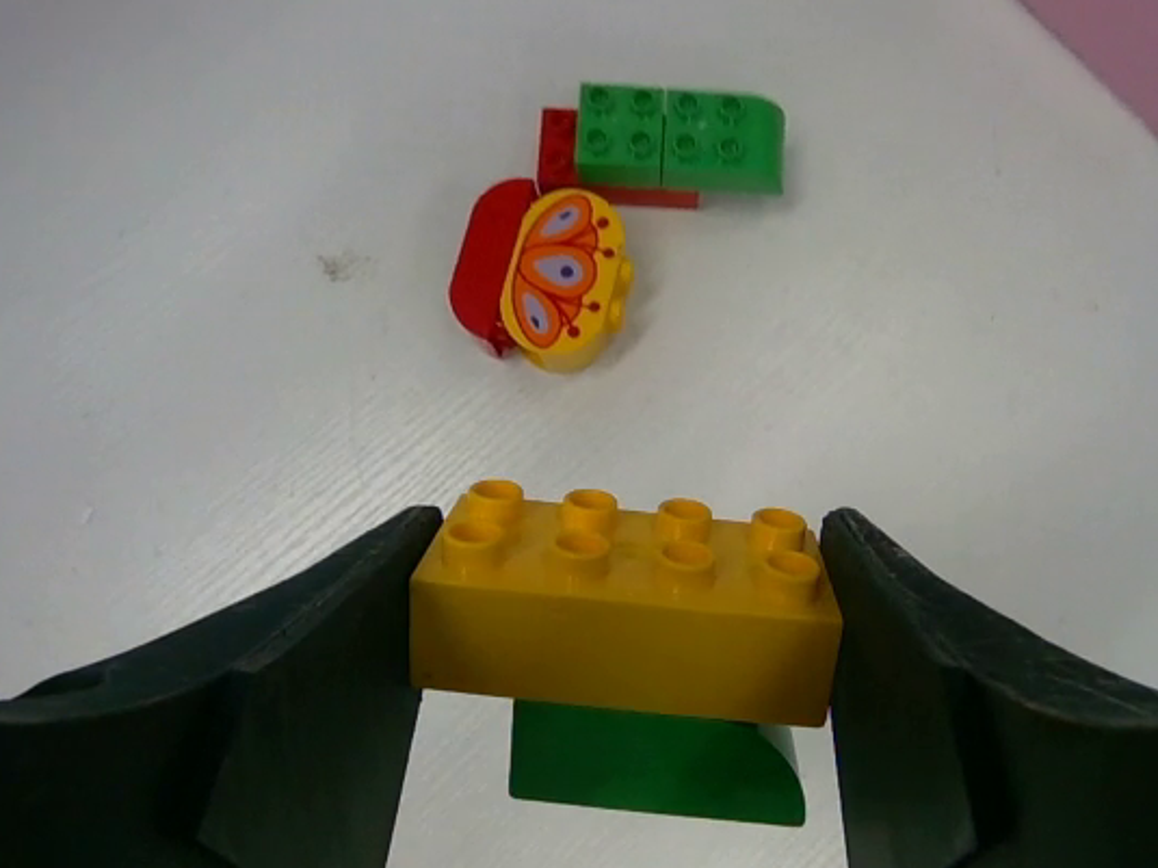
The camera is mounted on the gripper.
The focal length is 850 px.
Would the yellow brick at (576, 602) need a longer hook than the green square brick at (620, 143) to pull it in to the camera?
no

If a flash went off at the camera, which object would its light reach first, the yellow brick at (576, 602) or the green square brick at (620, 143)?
the yellow brick

